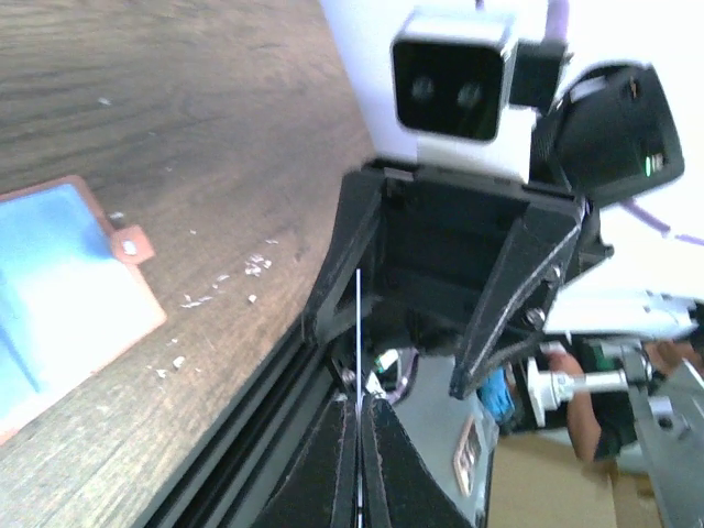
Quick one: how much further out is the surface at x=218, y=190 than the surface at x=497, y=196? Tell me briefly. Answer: Something like 18.9 centimeters.
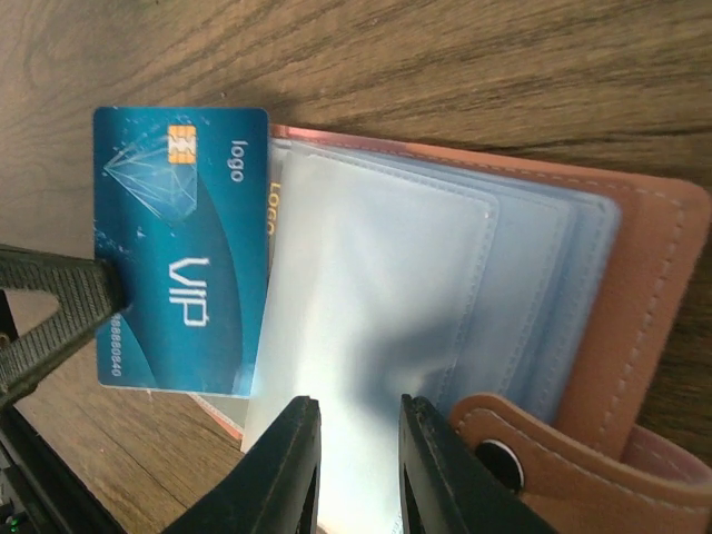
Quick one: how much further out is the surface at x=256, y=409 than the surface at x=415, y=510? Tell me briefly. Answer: Something like 4.7 centimeters.
